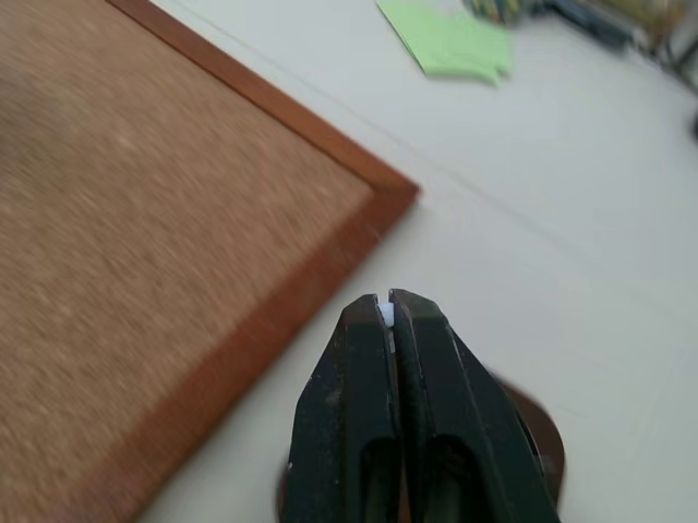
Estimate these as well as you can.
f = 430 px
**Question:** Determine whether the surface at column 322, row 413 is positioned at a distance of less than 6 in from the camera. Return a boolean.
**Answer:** true

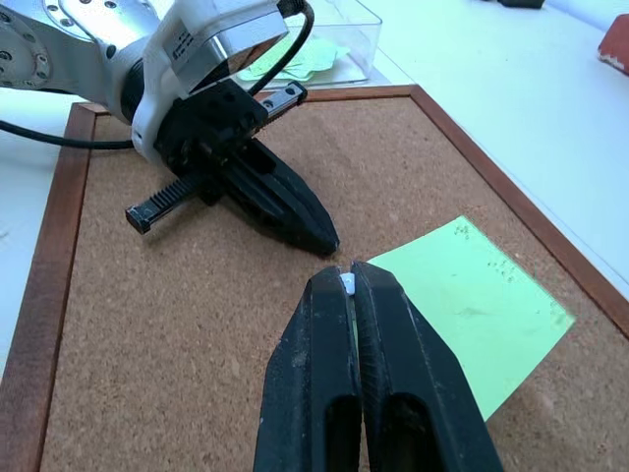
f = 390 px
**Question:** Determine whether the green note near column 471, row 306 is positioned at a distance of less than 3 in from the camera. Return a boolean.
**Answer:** false

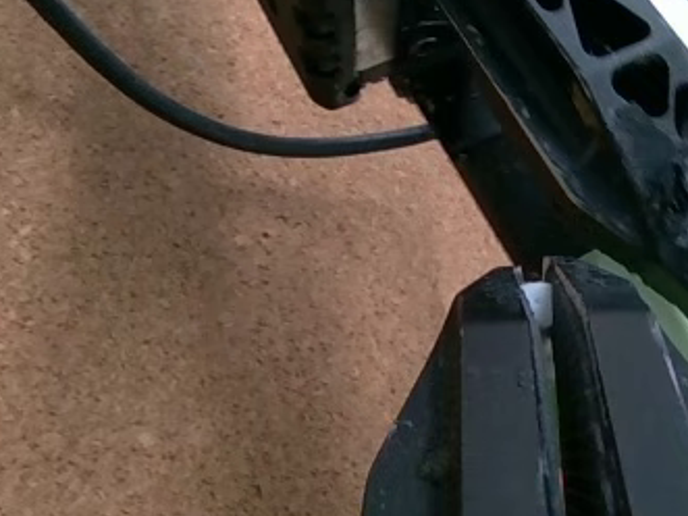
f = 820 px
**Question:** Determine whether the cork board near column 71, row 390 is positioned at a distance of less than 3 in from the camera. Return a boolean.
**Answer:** false

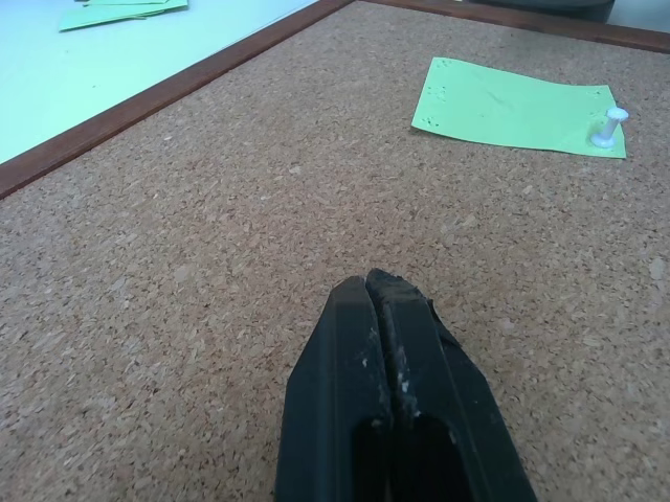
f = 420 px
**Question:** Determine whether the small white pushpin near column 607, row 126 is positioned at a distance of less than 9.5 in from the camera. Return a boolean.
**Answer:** true

